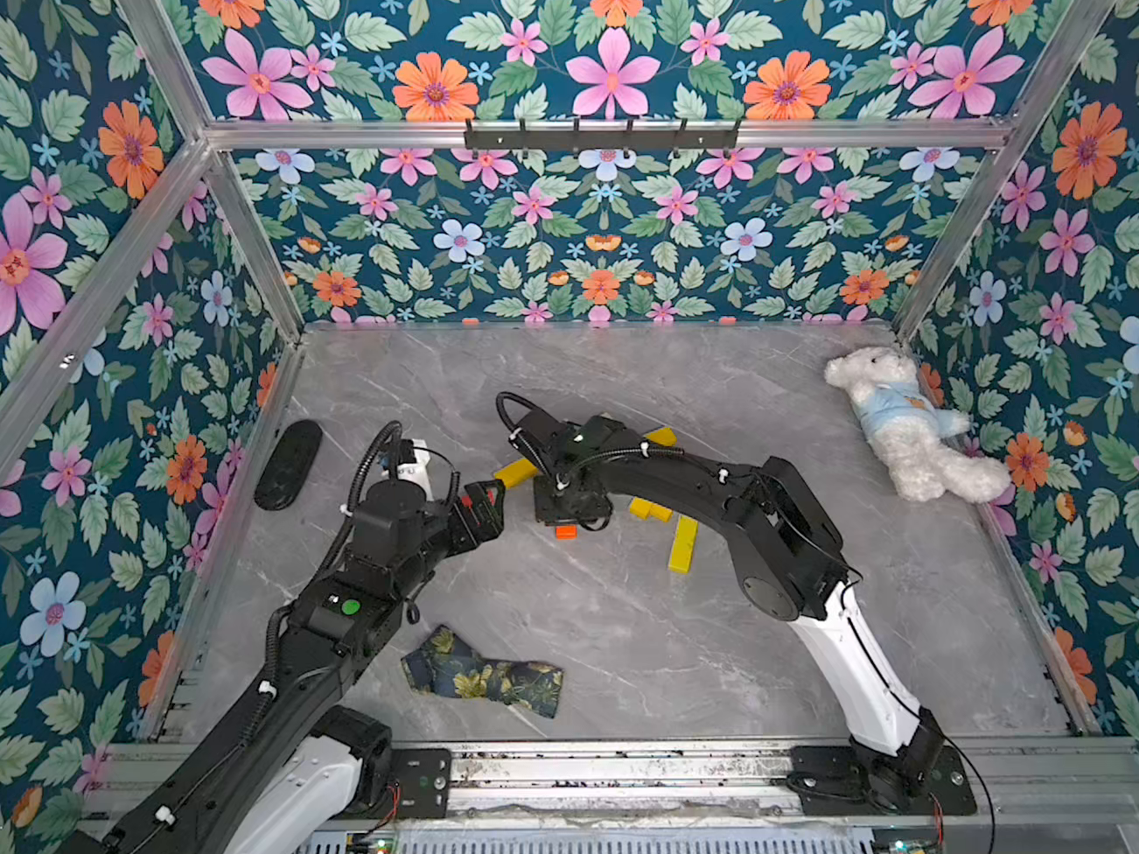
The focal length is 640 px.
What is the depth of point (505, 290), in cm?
119.7
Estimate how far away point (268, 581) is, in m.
0.916
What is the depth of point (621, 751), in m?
0.783
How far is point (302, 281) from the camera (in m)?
1.190
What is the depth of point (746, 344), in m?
1.219
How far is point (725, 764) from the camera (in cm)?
76.6
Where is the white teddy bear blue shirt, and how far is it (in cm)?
(908, 432), 96.4 cm
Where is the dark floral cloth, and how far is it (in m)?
(444, 663), 0.807 m
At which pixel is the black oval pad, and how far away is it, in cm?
(295, 445), 101.9 cm
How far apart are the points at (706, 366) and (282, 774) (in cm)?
87.0
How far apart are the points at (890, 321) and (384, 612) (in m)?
1.103
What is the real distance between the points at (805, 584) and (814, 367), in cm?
65.2
